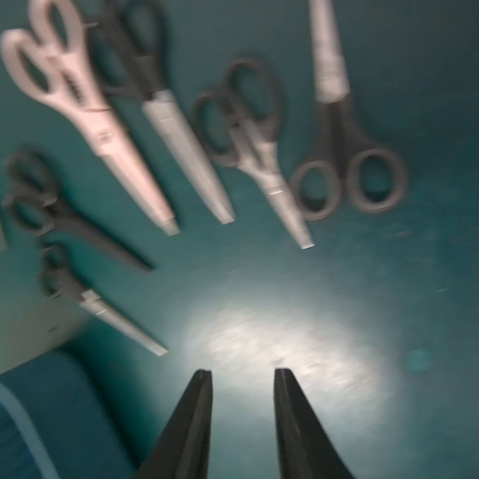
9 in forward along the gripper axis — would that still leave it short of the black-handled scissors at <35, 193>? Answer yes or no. no
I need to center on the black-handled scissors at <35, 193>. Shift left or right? left
